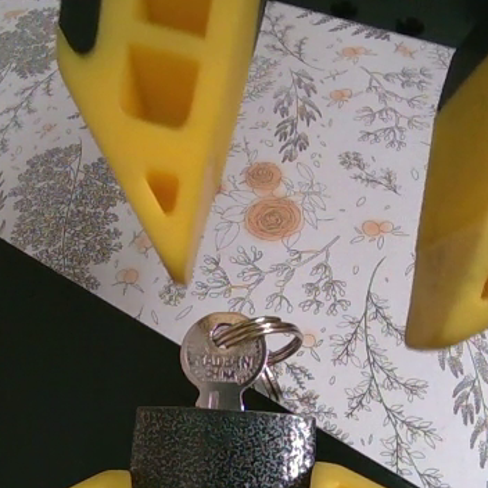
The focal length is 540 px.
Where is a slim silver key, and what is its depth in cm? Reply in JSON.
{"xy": [221, 370], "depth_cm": 10.0}
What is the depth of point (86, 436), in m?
0.114
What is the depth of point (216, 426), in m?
0.090
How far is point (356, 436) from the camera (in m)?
0.283
